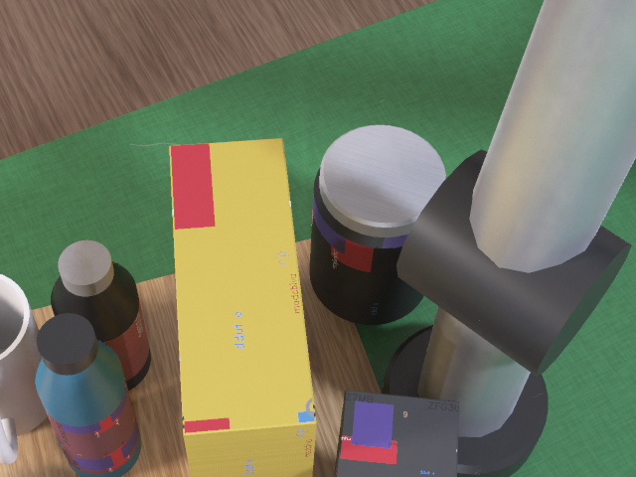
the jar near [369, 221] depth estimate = 65.0 centimeters
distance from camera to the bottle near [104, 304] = 63.8 centimeters
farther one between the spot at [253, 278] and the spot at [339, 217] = The spot at [339, 217]
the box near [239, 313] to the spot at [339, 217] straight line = 14.8 centimeters
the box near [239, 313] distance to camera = 53.0 centimeters
